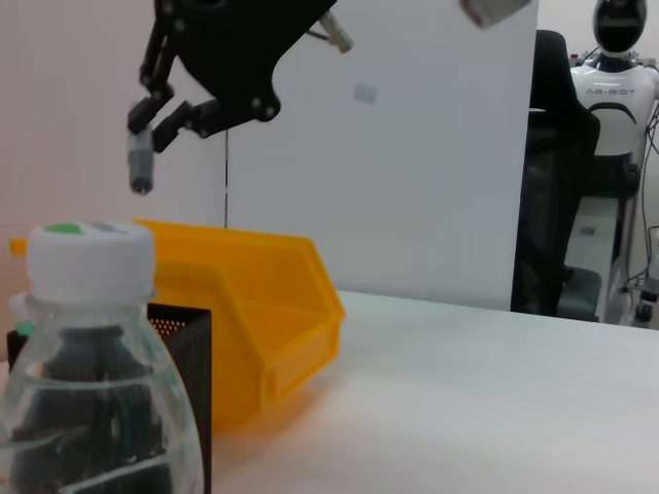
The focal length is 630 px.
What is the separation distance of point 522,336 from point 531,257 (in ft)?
2.758

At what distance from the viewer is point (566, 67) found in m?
1.397

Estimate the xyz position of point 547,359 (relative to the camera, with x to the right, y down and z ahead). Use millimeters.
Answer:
(215, 105, 603)

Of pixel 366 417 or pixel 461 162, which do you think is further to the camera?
pixel 461 162

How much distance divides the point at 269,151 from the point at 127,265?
0.704 m

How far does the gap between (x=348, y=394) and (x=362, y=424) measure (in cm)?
5.2

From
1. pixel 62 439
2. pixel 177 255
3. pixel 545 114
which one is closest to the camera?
pixel 62 439

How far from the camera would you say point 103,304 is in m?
0.160

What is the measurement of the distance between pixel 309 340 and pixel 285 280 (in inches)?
3.09

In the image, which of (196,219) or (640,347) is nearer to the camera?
(640,347)

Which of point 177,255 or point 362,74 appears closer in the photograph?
point 177,255

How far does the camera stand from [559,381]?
550mm

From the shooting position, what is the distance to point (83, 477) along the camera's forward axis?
15.9 centimetres

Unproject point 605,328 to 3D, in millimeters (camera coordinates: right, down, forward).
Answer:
(319, 89, 712)

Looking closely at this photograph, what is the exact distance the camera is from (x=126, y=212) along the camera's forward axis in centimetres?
69.0

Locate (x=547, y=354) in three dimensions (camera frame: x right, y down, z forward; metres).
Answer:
(0.219, 0.103, 0.617)

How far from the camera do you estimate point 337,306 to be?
51.2 centimetres

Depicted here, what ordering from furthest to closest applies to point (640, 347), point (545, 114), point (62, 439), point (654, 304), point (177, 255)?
point (654, 304)
point (545, 114)
point (640, 347)
point (177, 255)
point (62, 439)

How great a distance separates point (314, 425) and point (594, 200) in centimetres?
205.4

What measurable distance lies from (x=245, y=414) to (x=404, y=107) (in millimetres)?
503

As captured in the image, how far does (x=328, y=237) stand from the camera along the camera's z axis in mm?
848

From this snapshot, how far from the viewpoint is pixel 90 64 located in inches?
24.38

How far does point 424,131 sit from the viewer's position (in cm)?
79.0
